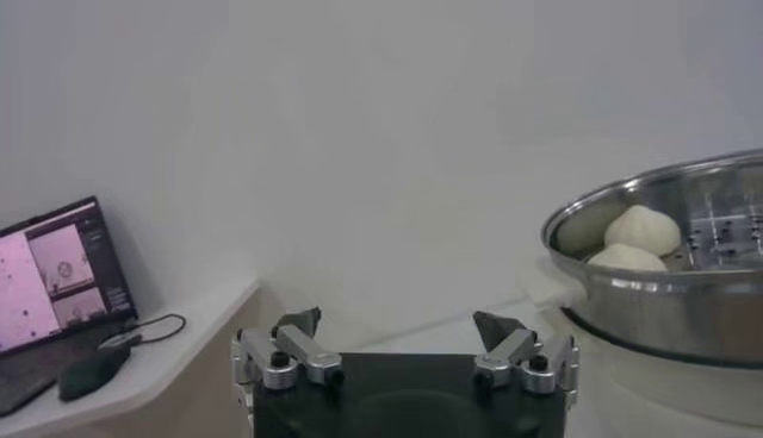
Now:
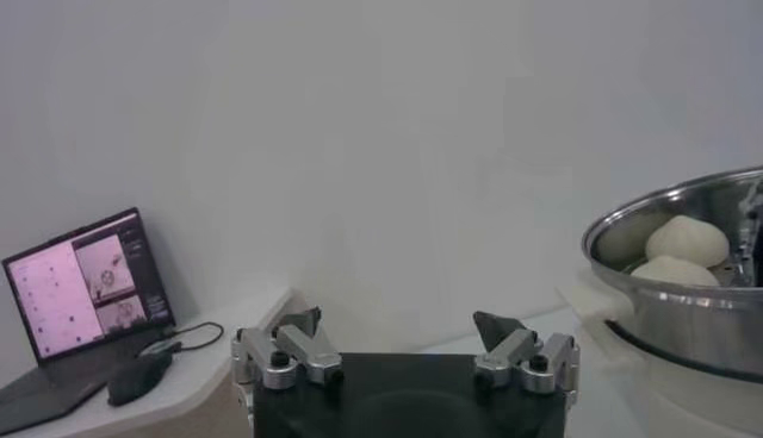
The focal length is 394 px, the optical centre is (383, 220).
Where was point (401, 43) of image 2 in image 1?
[369, 31]
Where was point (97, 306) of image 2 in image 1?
[53, 299]
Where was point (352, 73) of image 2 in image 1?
[320, 60]
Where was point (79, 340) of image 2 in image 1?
[34, 335]
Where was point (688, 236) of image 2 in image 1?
[643, 225]
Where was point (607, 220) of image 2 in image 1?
[567, 210]
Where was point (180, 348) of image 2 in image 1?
[140, 341]
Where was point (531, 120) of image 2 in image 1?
[498, 112]
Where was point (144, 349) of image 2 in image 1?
[103, 342]
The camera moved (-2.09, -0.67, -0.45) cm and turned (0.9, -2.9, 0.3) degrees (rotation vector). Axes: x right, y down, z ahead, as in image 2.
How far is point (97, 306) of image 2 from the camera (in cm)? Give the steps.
In image 1: (53, 299)
Lens distortion: small
Corrected for the turn = (53, 299) rotated by (-0.9, 2.9, -0.3) degrees = (85, 304)
Shift in x = 85 - 97 = -12 px
Pixels from centre = 85 - 383 = -298 px
Depth = (focal length × move right - pixels from centre × move ahead) / shift = (394 × (-2.09) - (-298) × (-0.45)) / (-12) = (-823.46 - 134.1) / (-12) = -957.56 / (-12) = 79.8 cm
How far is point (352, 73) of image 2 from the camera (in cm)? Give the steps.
In image 1: (320, 60)
Lens distortion: small
Corrected for the turn = (320, 60) rotated by (-0.9, 2.9, -0.3) degrees = (340, 68)
Shift in x = 340 - 352 = -12 px
Pixels from centre = 340 - 383 = -43 px
Depth = (focal length × move right - pixels from centre × move ahead) / shift = (394 × (-2.09) - (-43) × (-0.45)) / (-12) = (-823.46 - 19.35) / (-12) = -842.81 / (-12) = 70.2 cm
